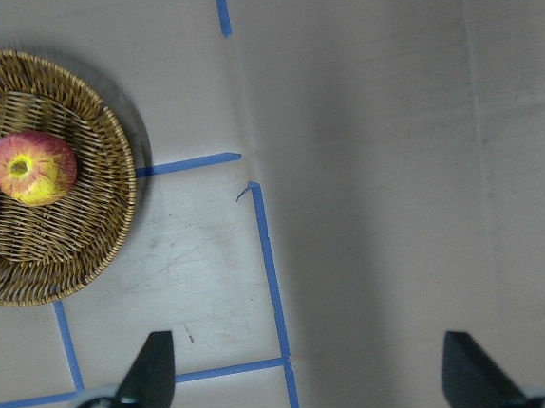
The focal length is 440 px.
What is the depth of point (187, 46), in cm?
43.8
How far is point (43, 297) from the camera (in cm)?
44.7
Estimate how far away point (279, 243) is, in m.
0.478
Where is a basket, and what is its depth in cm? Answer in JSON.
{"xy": [35, 255], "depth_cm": 47.4}
